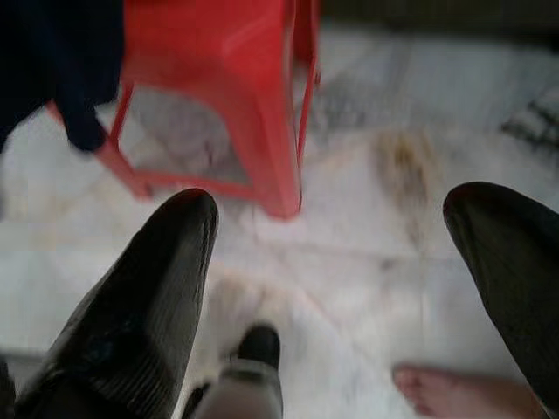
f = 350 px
- Can you tell if the point at [320, 58] is closer to the camera than the point at [452, 223]?
= No.
